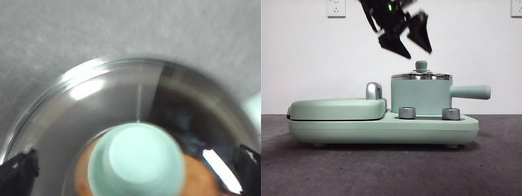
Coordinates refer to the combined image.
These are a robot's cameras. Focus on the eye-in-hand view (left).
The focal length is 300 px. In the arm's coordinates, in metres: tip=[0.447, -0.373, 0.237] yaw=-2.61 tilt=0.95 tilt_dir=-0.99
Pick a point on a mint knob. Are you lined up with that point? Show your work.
Mint knob: at (137, 170)
Going straight down, the gripper lands at: (141, 166)
Offset right in the picture ≈ -0.002 m
Offset up in the picture ≈ -0.001 m
Picture right, in the arm's axes = (cos(yaw), sin(yaw)) = (cos(-2.61), sin(-2.61)) = (-0.862, -0.507)
Picture up, in the arm's axes = (-sin(yaw), cos(yaw)) = (0.507, -0.862)
Move = offset right × picture right + offset up × picture up = -0.002 × (-0.862, -0.507) + (-0.001) × (0.507, -0.862) = (0.001, 0.002) m
Target = tip + move = (0.447, -0.373) + (0.001, 0.002) = (0.448, -0.371) m
Length of the move = √(0.001² + 0.002²) = 0.002 m
Lined up (within 0.02 m)? 0.002 < 0.02, so yes
